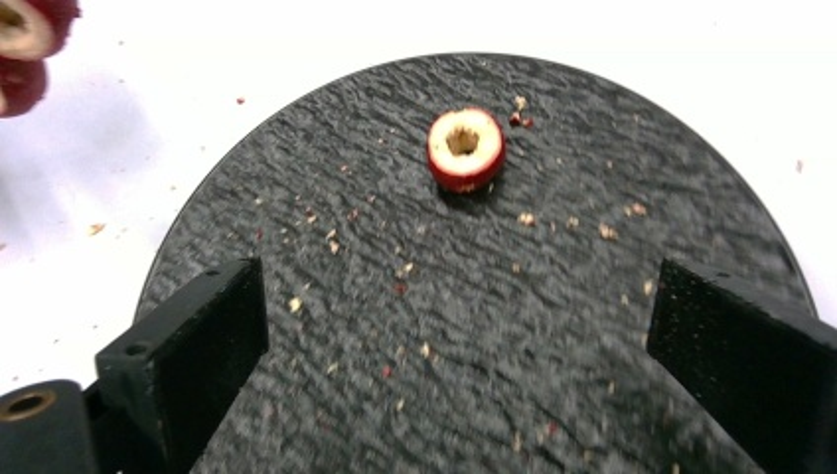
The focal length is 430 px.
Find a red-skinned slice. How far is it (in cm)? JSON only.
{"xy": [466, 141], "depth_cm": 15.5}
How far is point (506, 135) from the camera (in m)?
0.167
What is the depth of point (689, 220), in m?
0.138
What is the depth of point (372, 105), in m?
0.179
